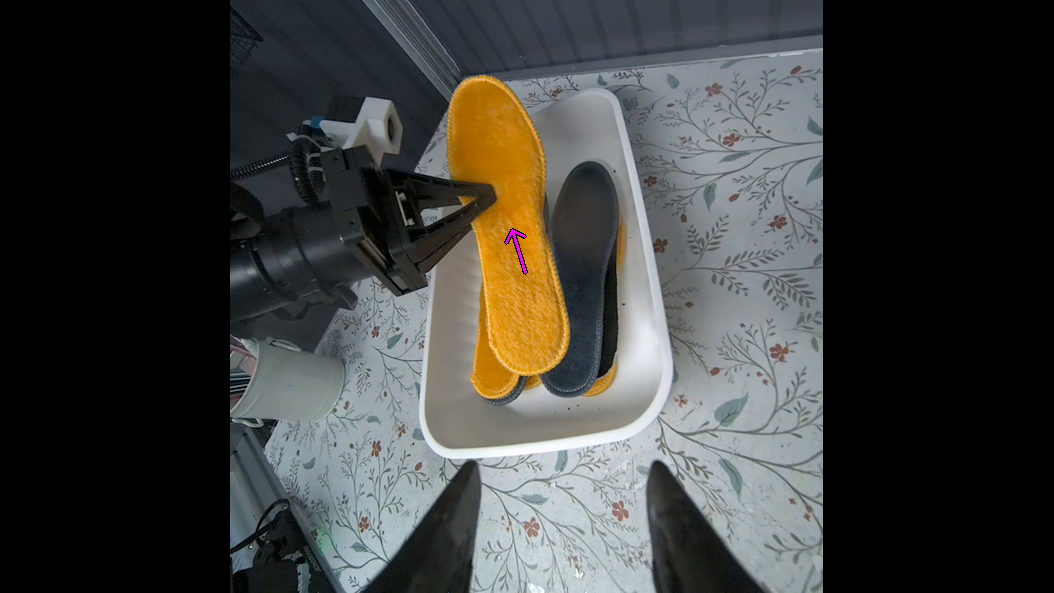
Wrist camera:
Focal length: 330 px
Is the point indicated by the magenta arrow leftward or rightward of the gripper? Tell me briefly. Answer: The point indicated by the magenta arrow? left.
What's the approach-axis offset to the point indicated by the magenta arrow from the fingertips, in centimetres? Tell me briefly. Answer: 20.2 centimeters more.
